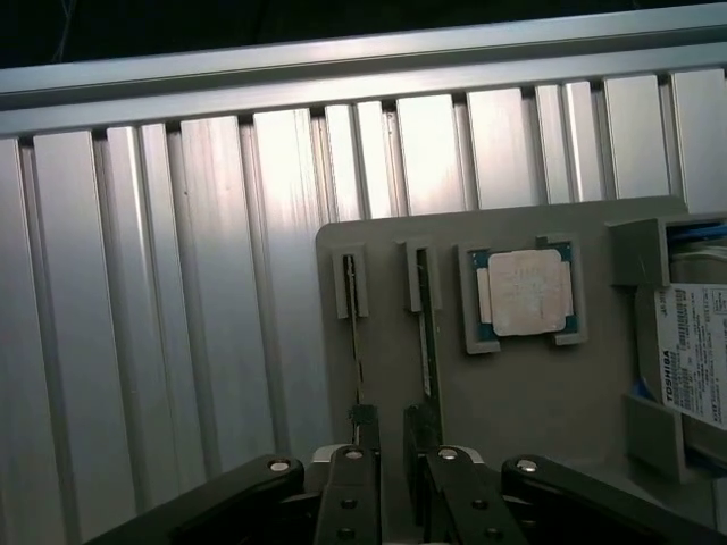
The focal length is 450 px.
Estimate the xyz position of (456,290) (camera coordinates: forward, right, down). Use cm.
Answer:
(24.0, 5.0, 0.6)

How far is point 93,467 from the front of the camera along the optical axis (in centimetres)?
24.2

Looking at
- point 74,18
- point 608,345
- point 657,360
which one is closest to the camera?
point 657,360

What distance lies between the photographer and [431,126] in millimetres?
250

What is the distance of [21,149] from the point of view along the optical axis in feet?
0.800

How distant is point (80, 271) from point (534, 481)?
24.6 centimetres

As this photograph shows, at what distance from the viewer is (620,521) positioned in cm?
8.0

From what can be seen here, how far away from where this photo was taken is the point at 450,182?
249mm

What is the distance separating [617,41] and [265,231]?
0.749 ft

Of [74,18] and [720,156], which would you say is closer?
[720,156]

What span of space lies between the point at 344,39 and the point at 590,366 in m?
0.226

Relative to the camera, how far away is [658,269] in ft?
0.687

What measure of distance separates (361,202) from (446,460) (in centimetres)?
16.9

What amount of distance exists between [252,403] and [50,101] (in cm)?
20.2

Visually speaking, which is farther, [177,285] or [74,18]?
[74,18]

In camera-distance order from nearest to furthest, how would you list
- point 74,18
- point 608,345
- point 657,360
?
1. point 657,360
2. point 608,345
3. point 74,18

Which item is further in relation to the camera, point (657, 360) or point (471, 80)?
point (471, 80)

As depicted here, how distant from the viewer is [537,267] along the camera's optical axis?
22.9cm

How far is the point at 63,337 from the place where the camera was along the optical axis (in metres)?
0.242

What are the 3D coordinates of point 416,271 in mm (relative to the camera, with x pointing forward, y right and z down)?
(219, 26, -3)

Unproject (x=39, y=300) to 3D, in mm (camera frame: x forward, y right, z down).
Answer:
(244, -178, 12)

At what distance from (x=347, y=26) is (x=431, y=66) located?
93.0 centimetres

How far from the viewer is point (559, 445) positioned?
0.243 m
